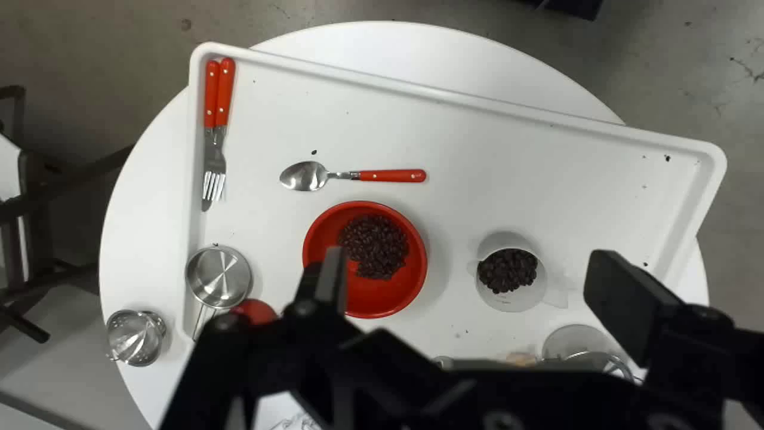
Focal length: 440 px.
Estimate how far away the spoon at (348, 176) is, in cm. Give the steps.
True size ≈ 20.9 cm
Opposite edges: (280, 176), (426, 176)
Size in the image = 426 − 280 = 146 px
Distance = focal length × true size / size in the image = 440 × 20.9 / 146 = 63.0 cm
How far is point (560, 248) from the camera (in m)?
0.578
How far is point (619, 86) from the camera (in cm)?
117.8
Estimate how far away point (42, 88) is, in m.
1.607
